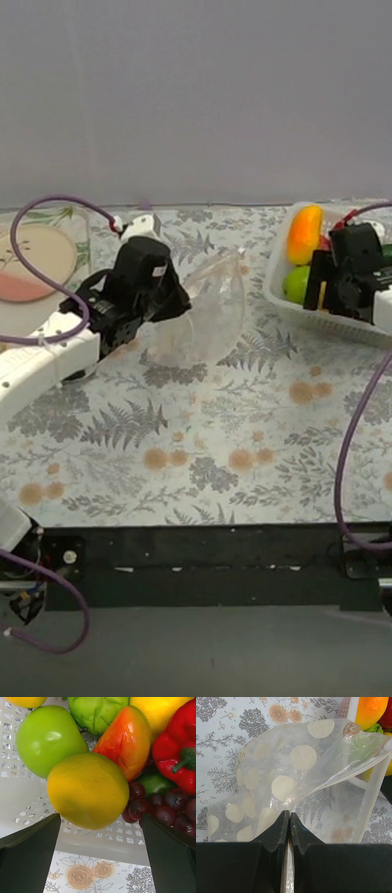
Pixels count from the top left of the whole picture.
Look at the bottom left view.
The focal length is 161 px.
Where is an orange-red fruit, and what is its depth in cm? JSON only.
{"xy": [128, 740], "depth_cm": 15.1}
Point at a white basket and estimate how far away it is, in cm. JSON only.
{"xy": [12, 803], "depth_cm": 16.7}
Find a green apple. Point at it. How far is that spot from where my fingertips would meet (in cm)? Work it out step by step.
Where the fingertips would meet: pixel (100, 817), depth ≈ 14.9 cm
Green apple: pixel (48, 738), depth ≈ 15.2 cm
Ahead = object depth - fingertip depth = 15.2 - 14.9 = 0.3 cm
Right of the fingertips ≈ -4.9 cm
Down from the fingertips ≈ -7.5 cm
Distance = √(ahead² + right² + down²) = √(0.3² + (-4.9)² + (-7.5)²) = 9.0 cm
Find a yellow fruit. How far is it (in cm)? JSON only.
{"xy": [88, 790], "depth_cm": 12.1}
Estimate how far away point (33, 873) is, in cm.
9.4
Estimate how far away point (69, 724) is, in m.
0.156
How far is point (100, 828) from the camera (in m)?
0.141
